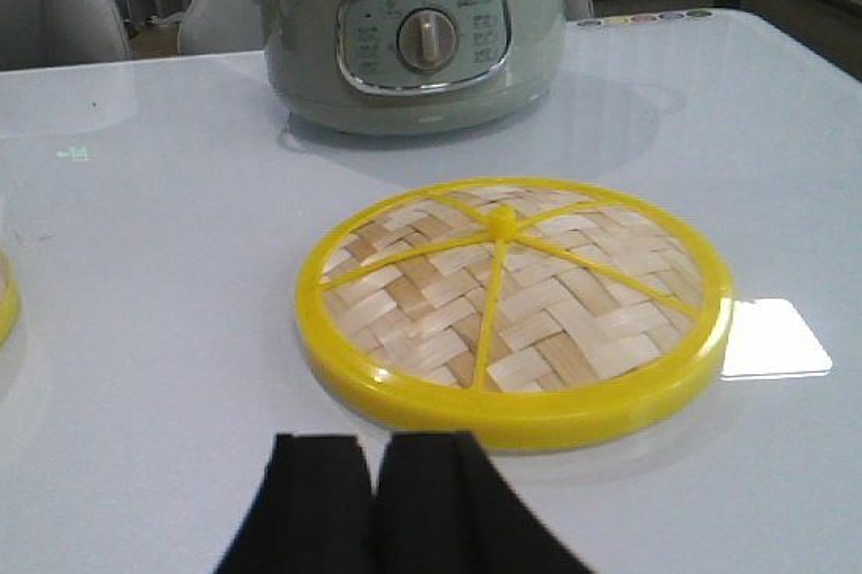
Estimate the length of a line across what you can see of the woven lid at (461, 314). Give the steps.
True size ≈ 20.4 cm
Opposite edges: (298, 314), (730, 314)
Size in pixels = 730 - 298 = 432 px
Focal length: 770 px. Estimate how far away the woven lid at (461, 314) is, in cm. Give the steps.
Depth = focal length · true size / size in pixels = 770 · 20.4 / 432 = 36.4 cm
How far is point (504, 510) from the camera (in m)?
0.091
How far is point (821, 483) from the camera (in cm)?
29.9
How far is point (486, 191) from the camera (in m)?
0.461
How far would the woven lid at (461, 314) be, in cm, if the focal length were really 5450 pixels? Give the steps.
Depth = focal length · true size / size in pixels = 5450 · 20.4 / 432 = 257.4 cm
